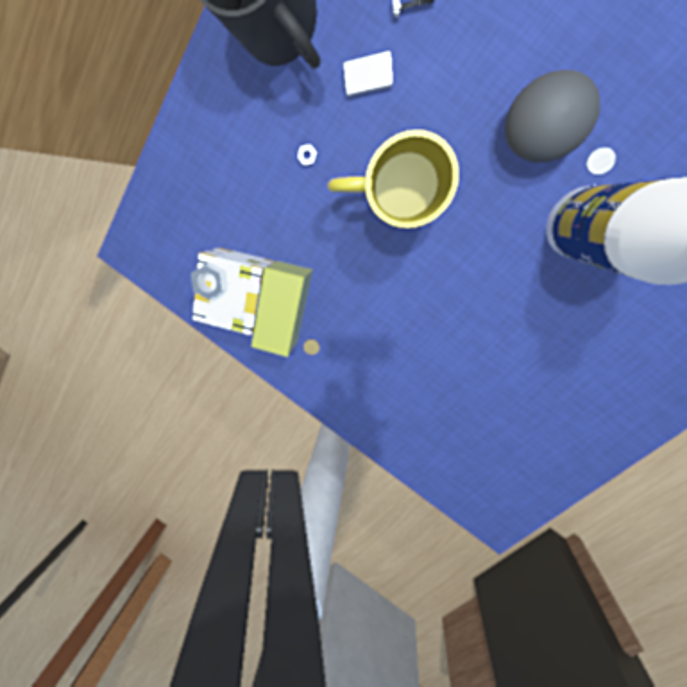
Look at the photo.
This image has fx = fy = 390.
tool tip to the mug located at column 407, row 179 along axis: 0.343 m
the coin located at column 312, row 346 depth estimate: 0.471 m
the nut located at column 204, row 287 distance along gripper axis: 0.302 m
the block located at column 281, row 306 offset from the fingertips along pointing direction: 0.290 m
